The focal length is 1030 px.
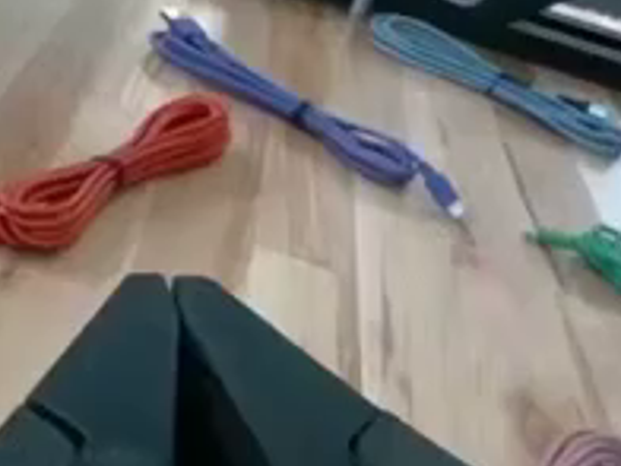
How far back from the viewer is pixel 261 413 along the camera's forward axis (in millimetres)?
77

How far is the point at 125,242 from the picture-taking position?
0.395 m

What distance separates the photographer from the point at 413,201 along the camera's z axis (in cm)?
51.4

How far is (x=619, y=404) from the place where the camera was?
43.2 centimetres

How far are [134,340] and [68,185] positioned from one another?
1.038 feet

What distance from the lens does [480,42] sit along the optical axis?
0.765 m

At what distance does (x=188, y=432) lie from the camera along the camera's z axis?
9.1cm

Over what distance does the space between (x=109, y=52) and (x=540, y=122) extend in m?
0.276

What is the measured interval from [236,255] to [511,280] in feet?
0.439

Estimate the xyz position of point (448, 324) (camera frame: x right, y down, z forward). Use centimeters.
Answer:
(5.1, 3.6, 43.4)

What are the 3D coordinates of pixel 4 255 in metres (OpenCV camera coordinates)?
(-0.110, 0.008, 0.360)

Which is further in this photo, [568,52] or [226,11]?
[568,52]

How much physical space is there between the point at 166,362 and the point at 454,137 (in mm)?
529

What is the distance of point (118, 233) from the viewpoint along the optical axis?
1.312ft

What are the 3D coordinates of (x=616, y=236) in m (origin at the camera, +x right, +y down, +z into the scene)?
(0.142, 0.000, 0.539)

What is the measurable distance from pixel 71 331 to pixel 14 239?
1.82 inches

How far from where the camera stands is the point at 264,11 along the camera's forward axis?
67.4 cm

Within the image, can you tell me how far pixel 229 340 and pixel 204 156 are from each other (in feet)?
1.250

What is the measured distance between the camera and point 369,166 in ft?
1.705
